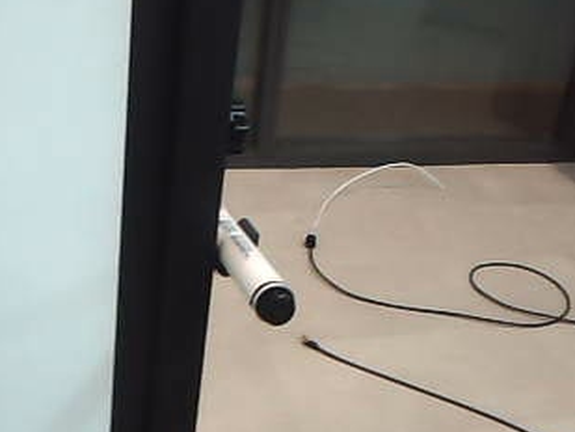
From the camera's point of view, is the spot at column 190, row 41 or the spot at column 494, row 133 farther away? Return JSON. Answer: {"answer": "spot at column 494, row 133"}
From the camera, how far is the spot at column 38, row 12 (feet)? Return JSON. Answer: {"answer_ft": 0.9}
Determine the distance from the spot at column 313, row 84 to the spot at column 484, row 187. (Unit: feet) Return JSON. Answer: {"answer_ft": 2.2}
